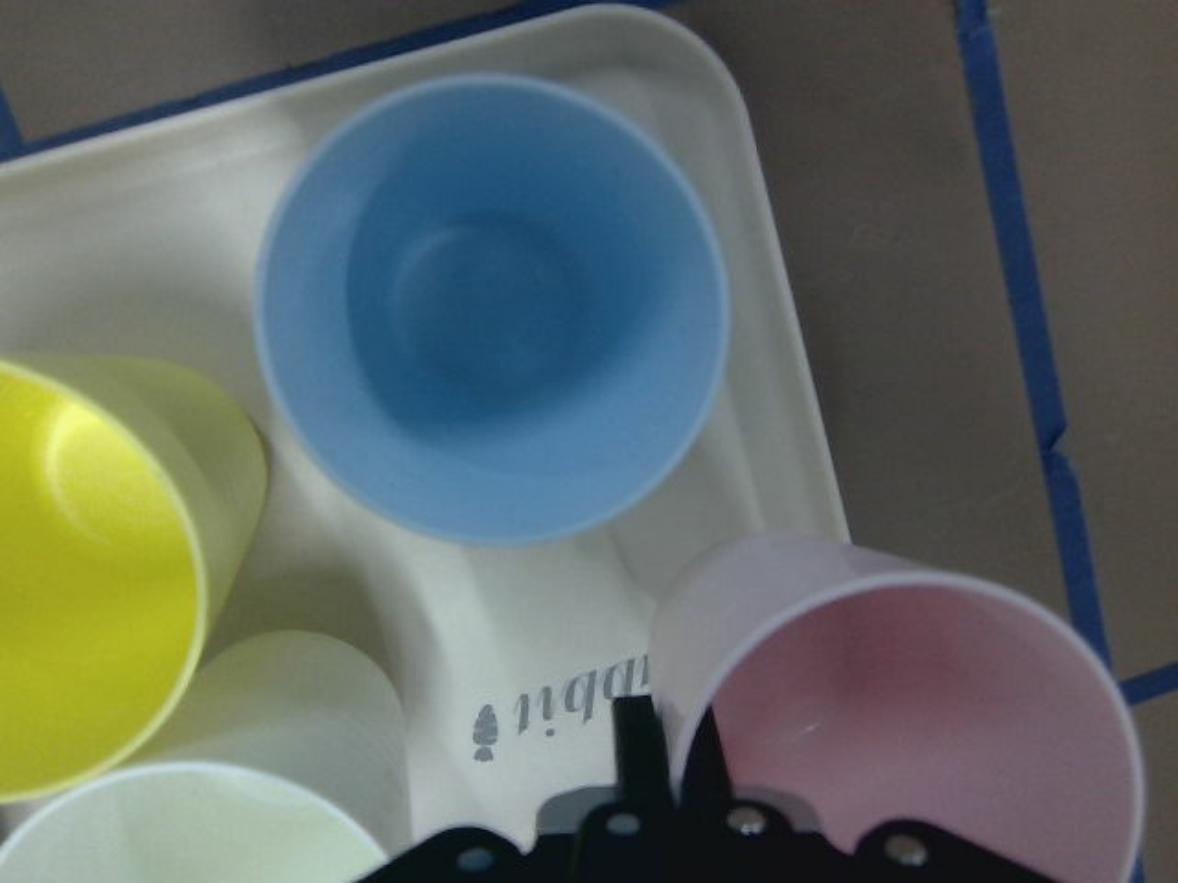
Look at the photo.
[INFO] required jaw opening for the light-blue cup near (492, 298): 7.5 cm
